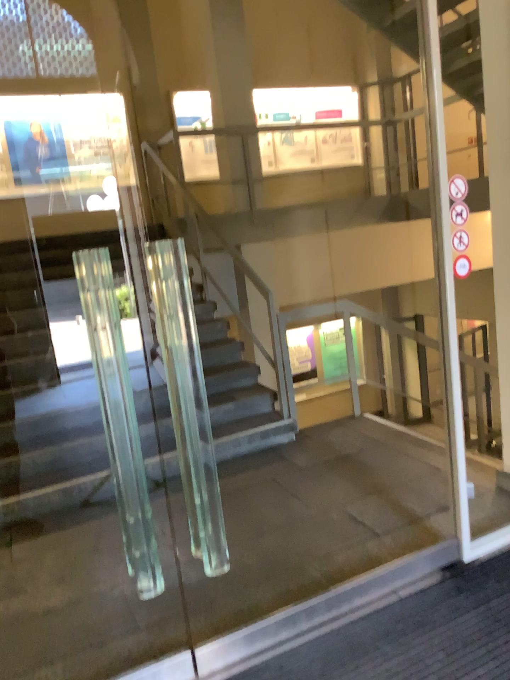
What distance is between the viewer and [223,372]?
4.63 m

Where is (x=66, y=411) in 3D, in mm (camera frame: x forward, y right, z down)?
(4012, -1338, 565)

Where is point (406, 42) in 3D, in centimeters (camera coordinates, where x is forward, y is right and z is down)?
(423, 115, -219)

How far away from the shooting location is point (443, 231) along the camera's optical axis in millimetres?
2264

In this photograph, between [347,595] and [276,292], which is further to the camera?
[276,292]

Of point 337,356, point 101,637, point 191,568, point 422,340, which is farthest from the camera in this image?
point 337,356

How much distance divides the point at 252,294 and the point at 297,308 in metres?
0.46

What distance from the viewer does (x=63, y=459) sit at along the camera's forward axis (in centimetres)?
377

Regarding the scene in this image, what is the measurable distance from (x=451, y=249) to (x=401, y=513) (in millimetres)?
1417

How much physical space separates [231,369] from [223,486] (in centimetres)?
132

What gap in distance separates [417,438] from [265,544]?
155 centimetres

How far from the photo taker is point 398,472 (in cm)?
338

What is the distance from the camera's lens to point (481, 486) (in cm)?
310

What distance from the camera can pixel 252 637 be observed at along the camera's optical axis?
216 cm

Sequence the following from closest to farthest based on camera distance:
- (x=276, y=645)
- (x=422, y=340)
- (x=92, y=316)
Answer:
(x=92, y=316)
(x=276, y=645)
(x=422, y=340)

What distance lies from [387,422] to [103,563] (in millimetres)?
2373

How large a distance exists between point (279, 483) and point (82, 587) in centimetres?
129

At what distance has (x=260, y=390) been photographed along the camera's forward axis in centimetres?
442

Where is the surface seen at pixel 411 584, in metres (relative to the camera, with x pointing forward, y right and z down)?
(2.32, 0.65, 1.04)

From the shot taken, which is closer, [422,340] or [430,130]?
[430,130]

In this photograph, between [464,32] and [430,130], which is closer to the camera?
[430,130]

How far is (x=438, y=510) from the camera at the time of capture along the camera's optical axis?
2.92m

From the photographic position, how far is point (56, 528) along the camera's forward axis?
326 centimetres
